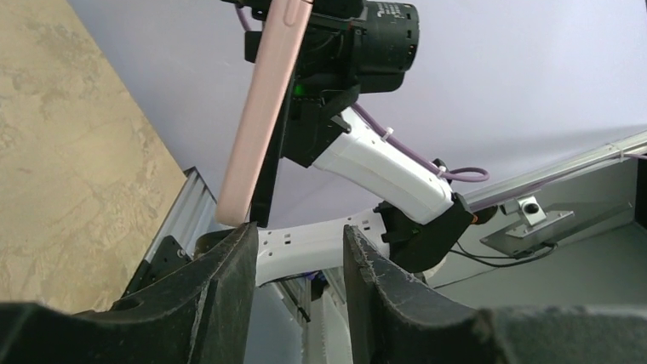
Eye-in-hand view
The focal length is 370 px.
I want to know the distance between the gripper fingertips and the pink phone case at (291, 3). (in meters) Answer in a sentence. The distance separating the pink phone case from the fingertips is 0.084 m.
